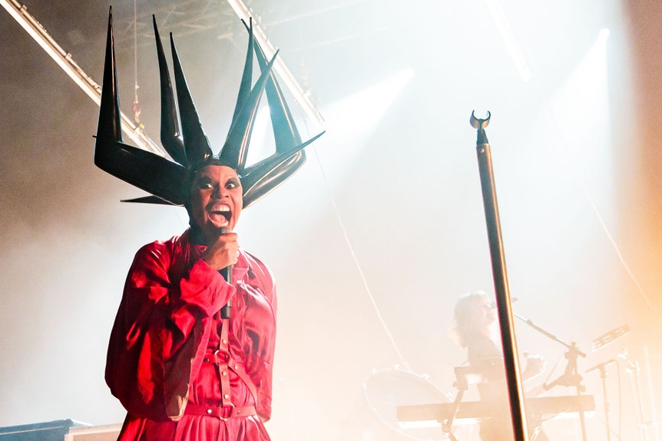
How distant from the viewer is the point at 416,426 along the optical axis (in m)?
4.15

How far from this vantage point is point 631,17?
244 inches

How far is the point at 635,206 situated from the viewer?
6.65m

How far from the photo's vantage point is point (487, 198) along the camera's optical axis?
4.96 ft

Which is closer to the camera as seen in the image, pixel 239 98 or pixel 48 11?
pixel 239 98

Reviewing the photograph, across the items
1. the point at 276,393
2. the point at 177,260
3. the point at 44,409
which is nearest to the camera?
the point at 177,260

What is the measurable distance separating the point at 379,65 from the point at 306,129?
41.5 inches

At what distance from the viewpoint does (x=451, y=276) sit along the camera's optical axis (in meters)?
7.43

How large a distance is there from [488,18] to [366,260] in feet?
9.26

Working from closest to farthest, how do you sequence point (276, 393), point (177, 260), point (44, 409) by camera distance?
point (177, 260)
point (44, 409)
point (276, 393)

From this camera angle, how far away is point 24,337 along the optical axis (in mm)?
5842

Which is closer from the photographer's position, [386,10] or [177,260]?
[177,260]

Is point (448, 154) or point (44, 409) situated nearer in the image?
point (44, 409)

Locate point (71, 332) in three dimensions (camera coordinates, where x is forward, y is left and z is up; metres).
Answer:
(6.20, 2.33, -1.00)

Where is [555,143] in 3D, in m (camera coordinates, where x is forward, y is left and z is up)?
(7.03, -2.29, 0.79)

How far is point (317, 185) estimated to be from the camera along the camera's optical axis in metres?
7.56

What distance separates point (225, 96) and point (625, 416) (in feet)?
16.7

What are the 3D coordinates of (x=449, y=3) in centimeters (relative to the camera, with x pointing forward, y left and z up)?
(694, -119, 218)

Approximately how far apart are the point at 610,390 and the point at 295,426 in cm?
317

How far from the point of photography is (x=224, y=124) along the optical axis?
22.6 feet

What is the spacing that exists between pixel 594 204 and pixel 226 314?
18.6ft

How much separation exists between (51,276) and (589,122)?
17.3 feet

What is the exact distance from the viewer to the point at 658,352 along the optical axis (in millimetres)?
6511
